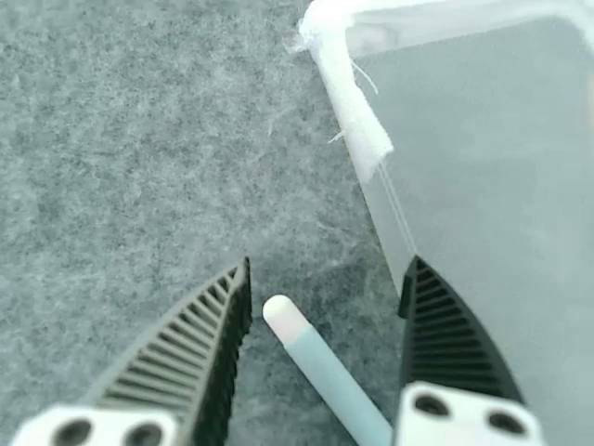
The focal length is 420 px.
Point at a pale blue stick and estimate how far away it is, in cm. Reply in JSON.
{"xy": [316, 368], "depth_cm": 14.2}
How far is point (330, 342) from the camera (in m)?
0.148
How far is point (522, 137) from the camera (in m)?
0.165
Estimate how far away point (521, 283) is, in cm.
15.5
